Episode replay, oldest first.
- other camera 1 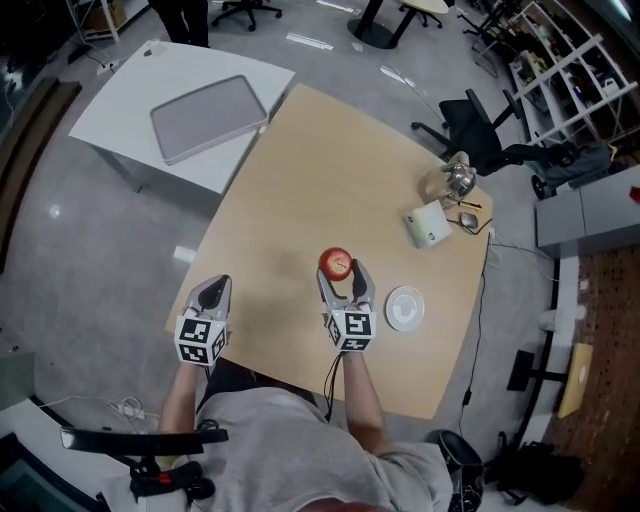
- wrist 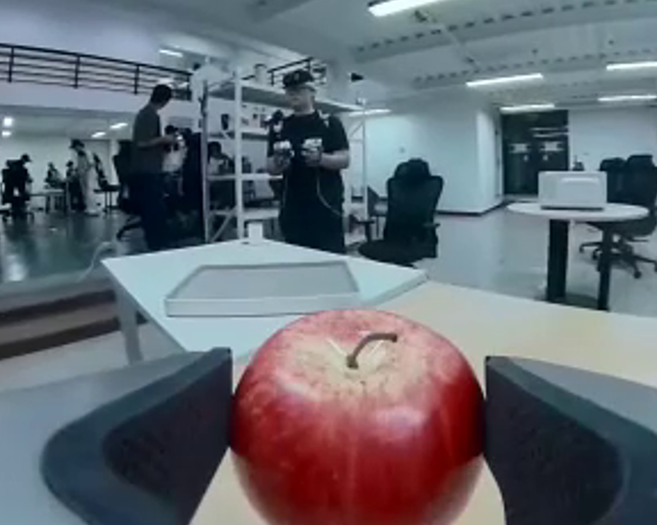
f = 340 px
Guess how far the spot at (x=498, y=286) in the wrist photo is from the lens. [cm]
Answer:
284
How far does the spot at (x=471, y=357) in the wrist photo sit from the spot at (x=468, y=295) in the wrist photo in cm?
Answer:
26
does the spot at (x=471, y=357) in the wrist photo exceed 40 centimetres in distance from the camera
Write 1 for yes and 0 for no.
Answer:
1
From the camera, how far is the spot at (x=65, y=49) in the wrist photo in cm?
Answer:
511
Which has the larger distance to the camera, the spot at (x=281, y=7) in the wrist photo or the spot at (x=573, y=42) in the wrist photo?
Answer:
spot at (x=573, y=42) in the wrist photo
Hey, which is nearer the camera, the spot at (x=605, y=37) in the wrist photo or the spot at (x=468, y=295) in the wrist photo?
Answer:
spot at (x=468, y=295) in the wrist photo
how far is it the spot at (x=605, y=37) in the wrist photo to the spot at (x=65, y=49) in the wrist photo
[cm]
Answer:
928
